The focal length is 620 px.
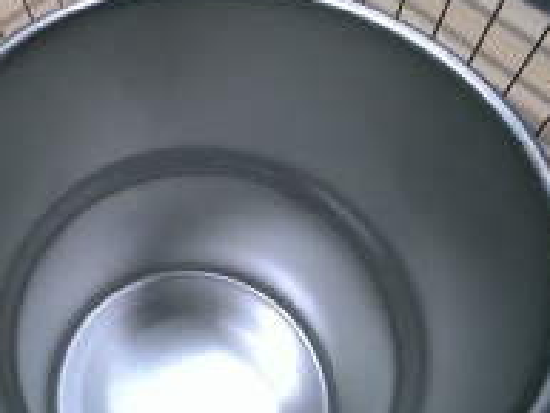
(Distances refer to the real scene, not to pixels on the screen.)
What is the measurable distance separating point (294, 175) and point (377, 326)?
2.7cm

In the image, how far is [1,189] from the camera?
8.0cm

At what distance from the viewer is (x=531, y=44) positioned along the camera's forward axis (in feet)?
0.986

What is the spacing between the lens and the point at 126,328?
0.379 feet

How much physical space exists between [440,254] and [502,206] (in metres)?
0.014

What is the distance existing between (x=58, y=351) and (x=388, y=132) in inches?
2.60

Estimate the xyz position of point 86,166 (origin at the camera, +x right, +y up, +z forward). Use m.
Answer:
(-0.030, 0.006, 0.095)

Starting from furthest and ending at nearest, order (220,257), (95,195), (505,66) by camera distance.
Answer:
(505,66) → (220,257) → (95,195)

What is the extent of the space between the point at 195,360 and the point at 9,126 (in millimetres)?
57

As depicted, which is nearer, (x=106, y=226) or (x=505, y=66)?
(x=106, y=226)

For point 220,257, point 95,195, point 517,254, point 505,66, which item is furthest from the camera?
point 505,66

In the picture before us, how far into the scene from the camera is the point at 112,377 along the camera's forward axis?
10.9 centimetres

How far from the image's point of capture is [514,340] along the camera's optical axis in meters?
0.077

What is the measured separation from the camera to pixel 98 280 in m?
0.112

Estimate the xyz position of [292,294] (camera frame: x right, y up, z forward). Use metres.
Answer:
(0.003, -0.016, 0.119)

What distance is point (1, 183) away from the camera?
79mm

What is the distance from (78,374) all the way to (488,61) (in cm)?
24.5

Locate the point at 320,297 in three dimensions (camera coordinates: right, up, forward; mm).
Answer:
(7, -16, 115)

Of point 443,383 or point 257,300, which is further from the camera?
point 257,300

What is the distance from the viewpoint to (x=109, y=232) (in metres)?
0.108

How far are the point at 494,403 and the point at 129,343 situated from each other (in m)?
0.065

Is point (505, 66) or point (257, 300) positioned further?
point (505, 66)

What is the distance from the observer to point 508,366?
0.076 metres
